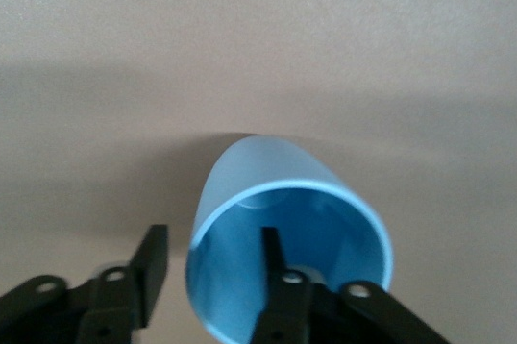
With the gripper as reference, the blue cup near (264, 183) sits to the right.
In the camera picture, the jaws need to travel toward the blue cup near (264, 183) by going up.
The blue cup near (264, 183) sits 139 millimetres from the camera.
